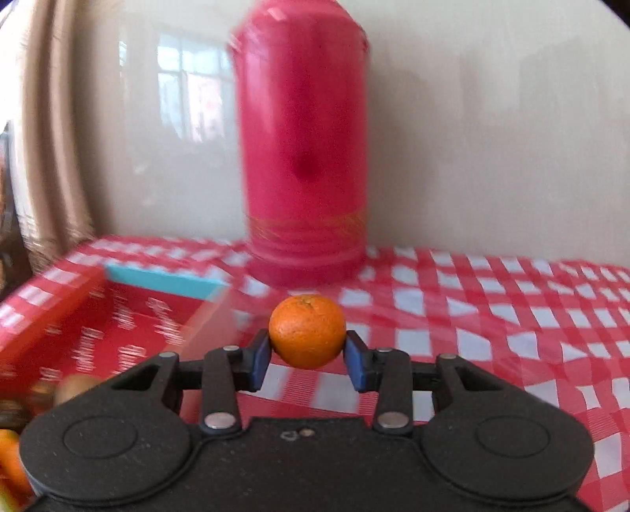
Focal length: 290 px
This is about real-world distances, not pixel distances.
Distance (the point at <503, 181>, the point at <72, 179>)	81 centimetres
the point at <225, 320> depth	22 centimetres
measured distance the point at <98, 60> to the point at <345, 383>	75 centimetres
depth at the point at <98, 60>	39 centimetres
range to the point at <345, 383>	20 centimetres
distance camera to the point at <503, 181>	34 centimetres
3D dist the point at <211, 306> to the point at <202, 325>	2 centimetres
camera depth of the point at <202, 325>	19 centimetres
